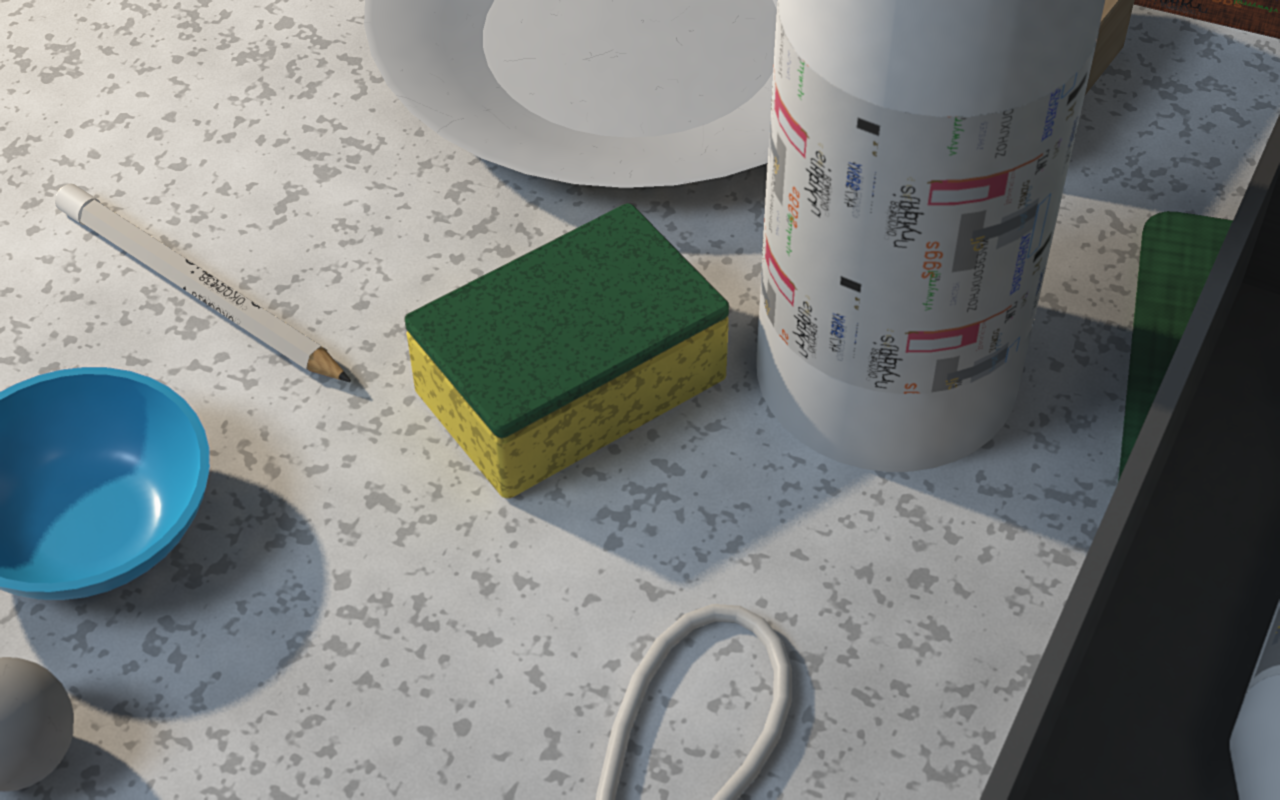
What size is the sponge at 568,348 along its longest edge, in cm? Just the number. 9.7
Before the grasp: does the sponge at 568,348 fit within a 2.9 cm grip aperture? no
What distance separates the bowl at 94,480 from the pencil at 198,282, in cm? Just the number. 8.3
